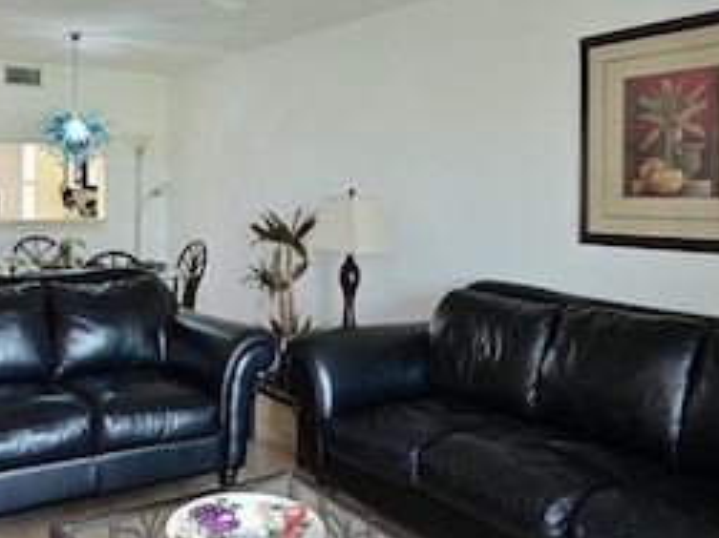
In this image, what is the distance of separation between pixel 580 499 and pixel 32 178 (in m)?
5.73

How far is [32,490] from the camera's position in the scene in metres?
3.02

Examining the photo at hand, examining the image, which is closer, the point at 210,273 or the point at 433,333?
the point at 433,333

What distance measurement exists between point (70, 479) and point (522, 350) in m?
1.92

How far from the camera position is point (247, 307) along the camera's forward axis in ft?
20.9

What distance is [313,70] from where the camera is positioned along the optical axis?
17.9 ft

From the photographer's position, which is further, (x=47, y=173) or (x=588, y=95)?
(x=47, y=173)

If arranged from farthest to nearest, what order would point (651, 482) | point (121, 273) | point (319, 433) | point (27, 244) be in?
point (27, 244), point (121, 273), point (319, 433), point (651, 482)

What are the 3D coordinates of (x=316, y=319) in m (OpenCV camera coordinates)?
(-0.33, 0.33, 5.45)

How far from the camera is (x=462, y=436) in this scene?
9.77 feet

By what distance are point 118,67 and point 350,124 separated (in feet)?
9.54

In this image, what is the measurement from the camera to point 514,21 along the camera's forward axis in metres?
4.02

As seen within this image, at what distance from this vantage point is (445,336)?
3699mm

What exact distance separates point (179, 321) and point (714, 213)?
2447 millimetres

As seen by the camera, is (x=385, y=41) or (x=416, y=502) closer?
(x=416, y=502)

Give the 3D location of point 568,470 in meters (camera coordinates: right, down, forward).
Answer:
(0.64, 0.63, 2.71)

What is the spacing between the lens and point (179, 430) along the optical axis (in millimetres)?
3351

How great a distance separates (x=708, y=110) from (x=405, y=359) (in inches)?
64.0

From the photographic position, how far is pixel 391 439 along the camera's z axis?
10.1ft

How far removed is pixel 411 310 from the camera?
4.73 metres

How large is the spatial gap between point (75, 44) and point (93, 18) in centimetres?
100

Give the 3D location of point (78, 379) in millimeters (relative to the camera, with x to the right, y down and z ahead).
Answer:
(-1352, 519, 3625)

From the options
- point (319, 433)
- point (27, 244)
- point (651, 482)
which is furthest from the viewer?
point (27, 244)
